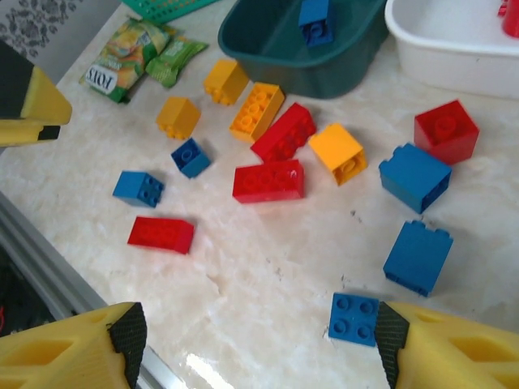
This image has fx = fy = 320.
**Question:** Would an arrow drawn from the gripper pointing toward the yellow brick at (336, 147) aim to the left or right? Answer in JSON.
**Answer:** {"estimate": "right"}

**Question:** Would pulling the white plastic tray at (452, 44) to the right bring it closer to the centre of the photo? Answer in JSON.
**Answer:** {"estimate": "no"}

